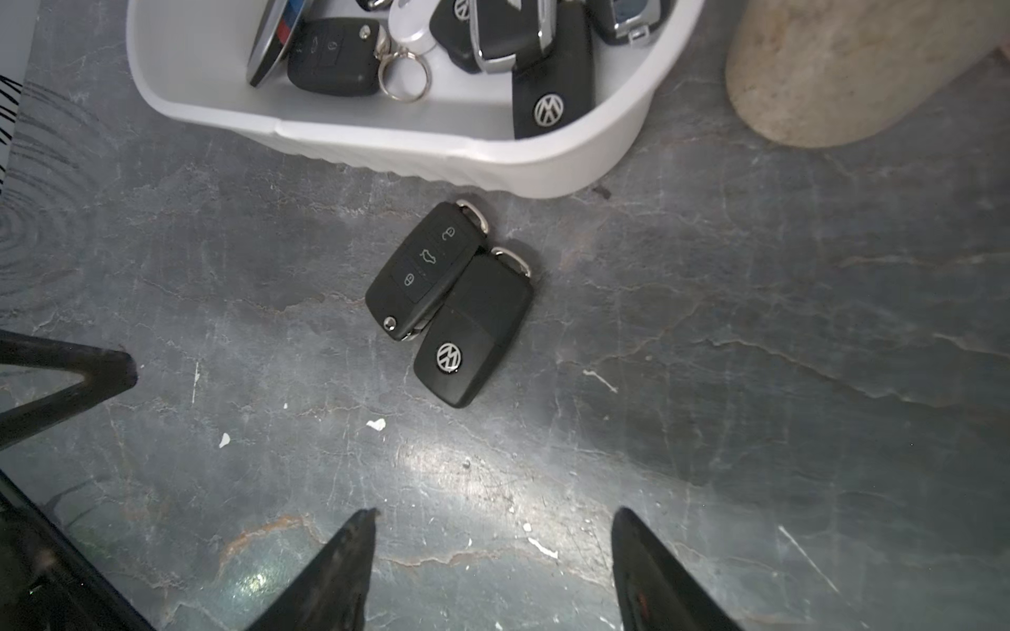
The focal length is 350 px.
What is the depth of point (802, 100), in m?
0.109
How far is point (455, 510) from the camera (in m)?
0.170
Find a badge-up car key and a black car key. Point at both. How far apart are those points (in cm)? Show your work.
Badge-up car key: at (510, 24), depth ≈ 14.0 cm
Black car key: at (478, 318), depth ≈ 15.4 cm
Gap in the image plane ≈ 11.0 cm
Depth gap = 15.4 - 14.0 = 1.4 cm
Distance = √(gap in the image plane² + depth gap²) = √(11.0² + 1.4²) = 11.1 cm
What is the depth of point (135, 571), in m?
0.251
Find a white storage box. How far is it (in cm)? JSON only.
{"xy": [443, 136], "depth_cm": 10.6}
